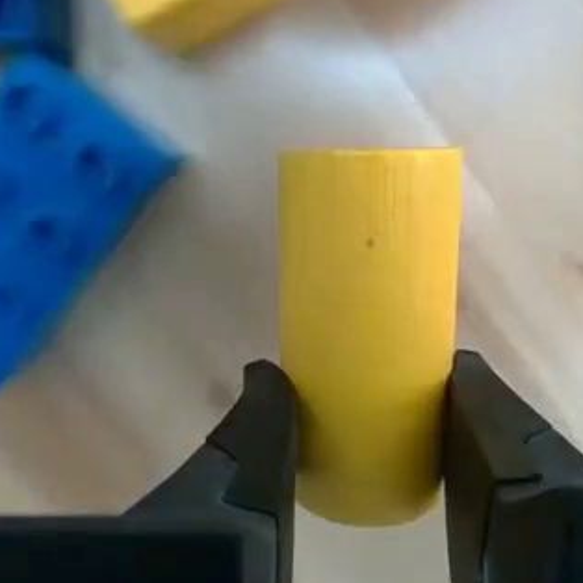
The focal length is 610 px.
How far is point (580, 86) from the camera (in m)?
0.117
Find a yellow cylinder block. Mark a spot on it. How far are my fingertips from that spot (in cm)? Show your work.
Where the fingertips would meet: pixel (329, 393), depth ≈ 10.9 cm
Yellow cylinder block: pixel (372, 307), depth ≈ 9.1 cm
Ahead = object depth - fingertip depth = 9.1 - 10.9 = -1.8 cm
Right of the fingertips ≈ 0.5 cm
Down from the fingertips ≈ -1.6 cm
Distance = √(ahead² + right² + down²) = √((-1.8)² + 0.5² + (-1.6)²) = 2.5 cm
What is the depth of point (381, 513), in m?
0.095
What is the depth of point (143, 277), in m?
0.135
